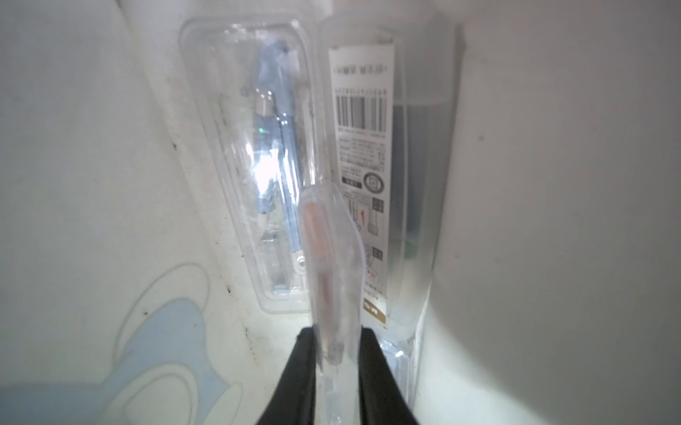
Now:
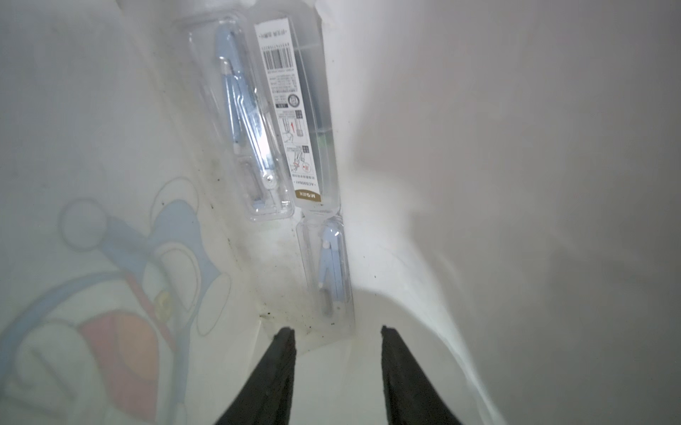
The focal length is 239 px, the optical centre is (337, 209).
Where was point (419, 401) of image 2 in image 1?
on the gripper
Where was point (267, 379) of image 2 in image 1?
on the gripper
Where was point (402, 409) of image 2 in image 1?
on the gripper
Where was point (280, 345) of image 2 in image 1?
on the gripper
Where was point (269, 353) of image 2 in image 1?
on the gripper
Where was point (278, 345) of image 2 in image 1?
on the gripper
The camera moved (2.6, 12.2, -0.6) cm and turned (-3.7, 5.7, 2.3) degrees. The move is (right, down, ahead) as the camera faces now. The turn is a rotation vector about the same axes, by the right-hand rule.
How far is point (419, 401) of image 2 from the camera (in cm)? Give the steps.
Match in image 1: it moves with the camera, so can't triangulate
Depth ≈ 6.1 cm
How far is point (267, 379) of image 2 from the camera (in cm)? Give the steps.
Match in image 1: it moves with the camera, so can't triangulate
Depth ≈ 6.8 cm
